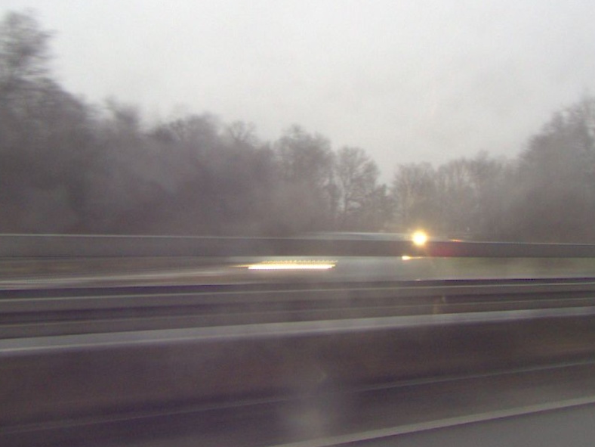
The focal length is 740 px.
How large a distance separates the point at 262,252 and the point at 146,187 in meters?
43.0

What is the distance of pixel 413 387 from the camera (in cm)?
740

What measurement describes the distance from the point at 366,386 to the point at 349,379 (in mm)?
165

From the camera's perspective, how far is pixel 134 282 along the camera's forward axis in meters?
7.23

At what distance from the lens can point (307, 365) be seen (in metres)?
7.20

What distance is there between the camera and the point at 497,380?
8032 mm

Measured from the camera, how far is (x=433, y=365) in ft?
25.4

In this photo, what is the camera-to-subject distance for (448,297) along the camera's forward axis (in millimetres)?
8903

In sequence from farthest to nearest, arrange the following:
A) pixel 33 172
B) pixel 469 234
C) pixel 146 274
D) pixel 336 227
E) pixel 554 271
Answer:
pixel 33 172 > pixel 554 271 > pixel 469 234 > pixel 336 227 > pixel 146 274

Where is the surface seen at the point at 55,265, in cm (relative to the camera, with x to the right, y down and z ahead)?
(-212, 35, 631)

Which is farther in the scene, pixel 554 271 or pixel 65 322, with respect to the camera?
pixel 554 271

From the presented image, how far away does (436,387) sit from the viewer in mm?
7562

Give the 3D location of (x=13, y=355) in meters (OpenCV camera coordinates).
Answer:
(-2.72, 1.21, 6.88)

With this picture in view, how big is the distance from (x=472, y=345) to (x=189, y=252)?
3433 mm

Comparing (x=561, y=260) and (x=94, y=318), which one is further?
(x=561, y=260)

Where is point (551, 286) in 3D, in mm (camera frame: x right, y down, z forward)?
(3270, 791, 10056)

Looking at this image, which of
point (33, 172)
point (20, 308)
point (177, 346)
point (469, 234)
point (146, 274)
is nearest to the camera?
point (20, 308)

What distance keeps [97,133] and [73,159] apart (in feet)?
9.70

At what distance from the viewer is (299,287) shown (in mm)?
7639

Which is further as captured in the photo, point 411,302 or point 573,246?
point 573,246

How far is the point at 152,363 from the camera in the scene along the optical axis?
282 inches

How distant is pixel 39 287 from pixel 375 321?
189 inches

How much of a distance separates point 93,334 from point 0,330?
0.97 meters
